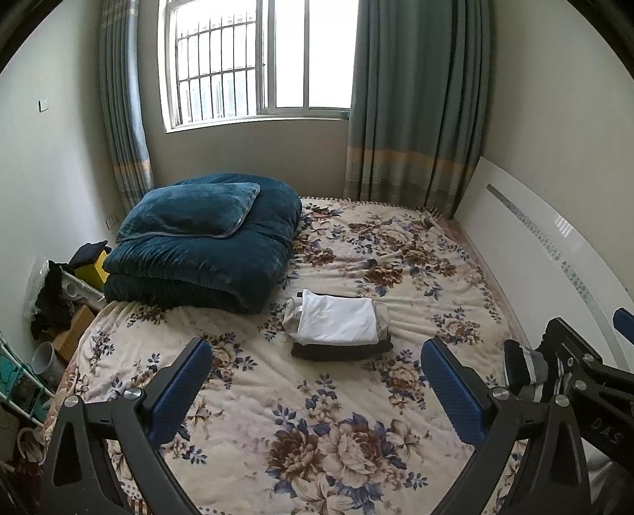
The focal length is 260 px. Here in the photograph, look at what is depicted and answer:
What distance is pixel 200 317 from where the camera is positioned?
0.88 metres

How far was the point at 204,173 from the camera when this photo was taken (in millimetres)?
1816

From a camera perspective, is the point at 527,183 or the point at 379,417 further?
the point at 527,183

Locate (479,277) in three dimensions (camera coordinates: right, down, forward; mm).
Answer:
(808, 95, 1078)

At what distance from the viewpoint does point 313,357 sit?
754 millimetres

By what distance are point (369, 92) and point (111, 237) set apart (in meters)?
2.30

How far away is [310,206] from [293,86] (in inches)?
36.36

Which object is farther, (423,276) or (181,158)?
(181,158)

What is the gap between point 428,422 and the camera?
0.59m

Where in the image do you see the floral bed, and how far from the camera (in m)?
(355, 440), 0.568 m

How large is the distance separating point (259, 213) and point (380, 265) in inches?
22.90

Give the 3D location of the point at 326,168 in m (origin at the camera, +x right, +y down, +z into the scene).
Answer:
(0.067, -0.642, 1.743)

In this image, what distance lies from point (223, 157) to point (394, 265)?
1467 millimetres

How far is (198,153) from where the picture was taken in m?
1.72

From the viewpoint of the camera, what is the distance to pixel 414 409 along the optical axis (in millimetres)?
636

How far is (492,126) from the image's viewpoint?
48.28 inches

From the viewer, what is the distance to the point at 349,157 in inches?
63.00

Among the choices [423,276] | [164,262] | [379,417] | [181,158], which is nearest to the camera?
[379,417]

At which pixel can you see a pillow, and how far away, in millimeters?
[188, 210], 990 millimeters
